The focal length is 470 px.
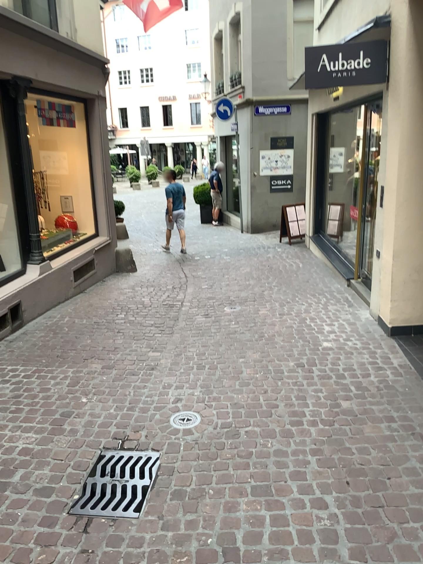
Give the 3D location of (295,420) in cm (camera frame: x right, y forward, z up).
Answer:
(53, 295, -91)

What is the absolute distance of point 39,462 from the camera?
8.61 ft

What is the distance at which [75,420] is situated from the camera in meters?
3.05

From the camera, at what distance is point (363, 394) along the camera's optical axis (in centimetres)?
323

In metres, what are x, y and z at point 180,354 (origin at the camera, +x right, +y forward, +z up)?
(-0.26, 4.09, -0.69)

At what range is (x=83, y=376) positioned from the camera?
3676 mm

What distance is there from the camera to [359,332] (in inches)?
171

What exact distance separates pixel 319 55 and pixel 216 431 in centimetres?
348

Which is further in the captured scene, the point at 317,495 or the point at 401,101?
the point at 401,101

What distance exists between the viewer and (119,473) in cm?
255

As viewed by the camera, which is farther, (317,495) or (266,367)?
(266,367)

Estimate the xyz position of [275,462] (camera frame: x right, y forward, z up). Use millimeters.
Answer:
(353, 2551, -1018)

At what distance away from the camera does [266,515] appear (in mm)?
2184

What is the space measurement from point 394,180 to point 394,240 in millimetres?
535

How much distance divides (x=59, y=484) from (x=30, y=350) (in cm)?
195

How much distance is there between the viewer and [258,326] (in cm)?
470

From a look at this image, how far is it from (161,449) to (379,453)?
123 cm

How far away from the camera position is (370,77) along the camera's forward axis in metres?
4.27

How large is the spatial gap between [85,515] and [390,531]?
4.59 feet

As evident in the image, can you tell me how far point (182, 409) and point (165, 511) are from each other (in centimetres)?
94
